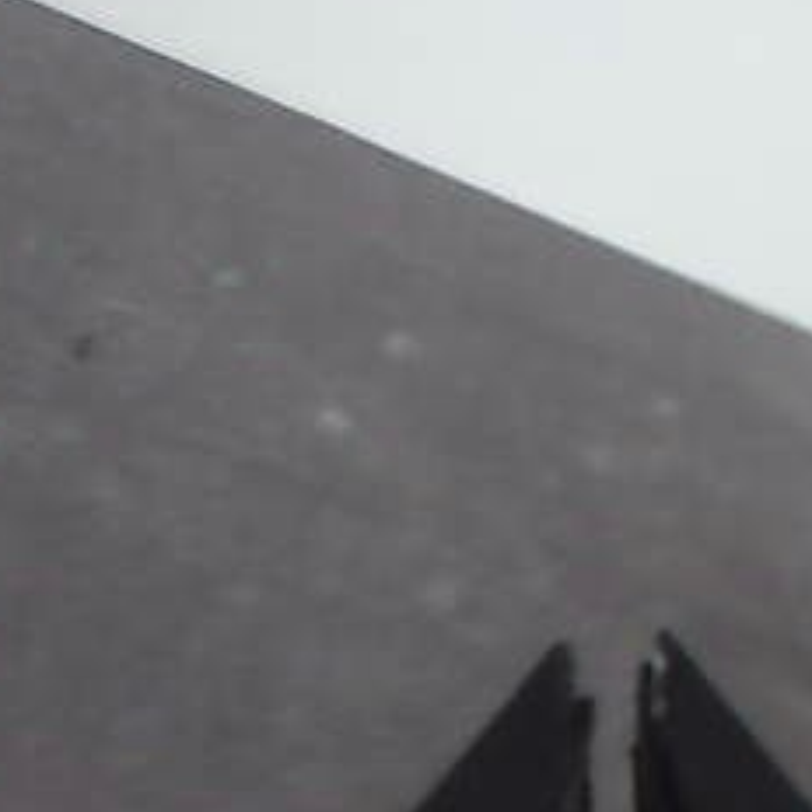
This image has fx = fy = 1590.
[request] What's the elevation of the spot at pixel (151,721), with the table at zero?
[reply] 0 mm
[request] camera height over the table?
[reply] 238 mm
